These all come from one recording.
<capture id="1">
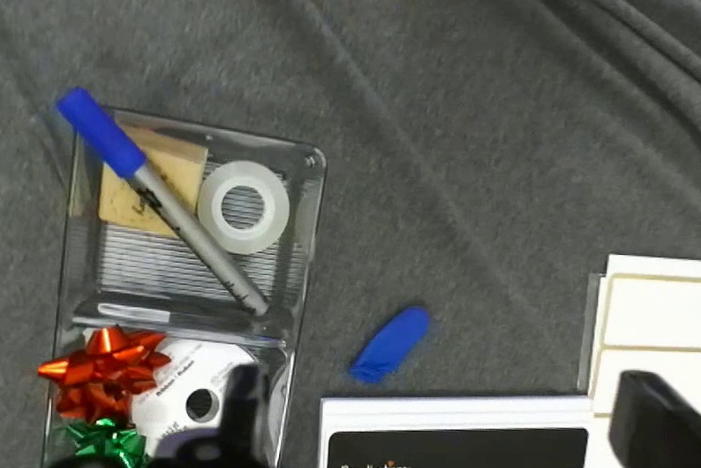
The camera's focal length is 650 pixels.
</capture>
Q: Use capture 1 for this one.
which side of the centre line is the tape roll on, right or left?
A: left
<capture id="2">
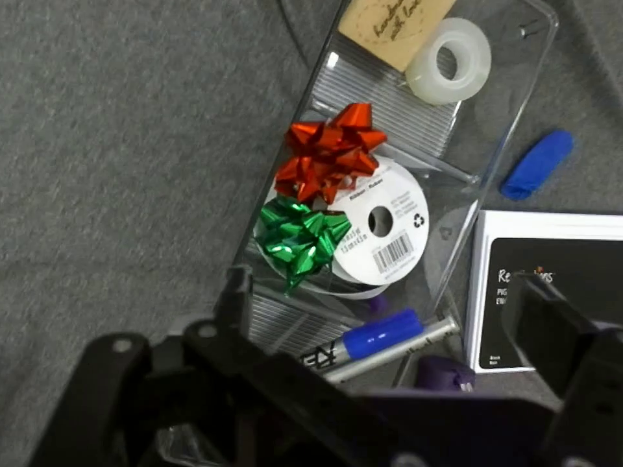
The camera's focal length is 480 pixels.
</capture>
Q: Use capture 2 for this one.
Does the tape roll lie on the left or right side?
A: right
